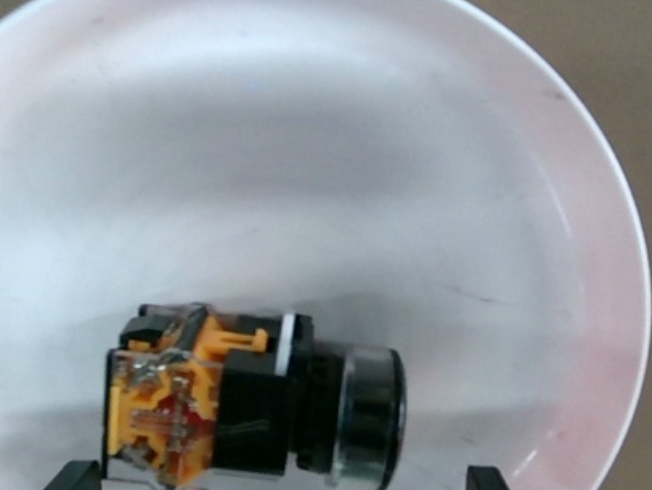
[INFO] estimated depth of the orange switch at (246, 397): 0.134 metres
[INFO] the orange switch at (246, 397) distance from point (402, 69): 0.080 metres
[INFO] camera depth of point (402, 69): 0.140 metres
[INFO] Euclidean distance point (288, 365) to point (533, 138): 0.077 metres
[INFO] distance camera to point (207, 147): 0.147 metres
[INFO] lens-to-point (331, 402) distance: 0.144 metres
[INFO] point (207, 147)–point (203, 354) distance: 0.048 metres
